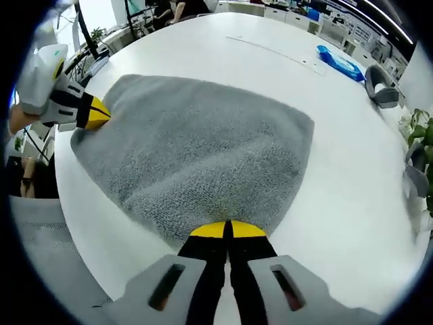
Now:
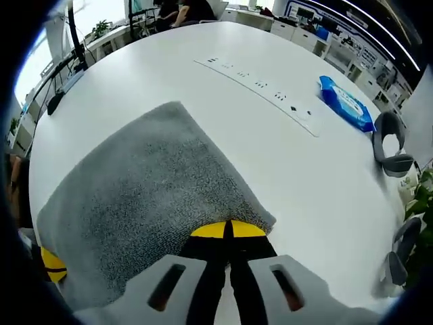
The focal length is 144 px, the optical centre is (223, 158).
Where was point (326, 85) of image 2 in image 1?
[322, 50]
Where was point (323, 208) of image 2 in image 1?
[340, 108]
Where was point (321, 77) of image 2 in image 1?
[317, 46]
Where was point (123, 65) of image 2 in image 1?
[159, 43]
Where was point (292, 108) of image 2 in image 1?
[303, 61]
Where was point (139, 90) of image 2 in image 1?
[194, 51]
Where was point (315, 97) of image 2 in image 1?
[316, 58]
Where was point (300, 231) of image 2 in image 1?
[332, 115]
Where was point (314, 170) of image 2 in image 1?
[326, 89]
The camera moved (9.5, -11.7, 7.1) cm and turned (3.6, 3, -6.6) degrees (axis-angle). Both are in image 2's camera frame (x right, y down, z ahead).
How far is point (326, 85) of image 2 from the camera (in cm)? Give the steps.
Match in image 1: (322, 50)
Lens distortion: too large to triangulate
Depth ≈ 23.4 cm
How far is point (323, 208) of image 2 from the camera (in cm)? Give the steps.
Match in image 1: (340, 108)
Lens distortion: too large to triangulate
Depth ≈ 13.5 cm
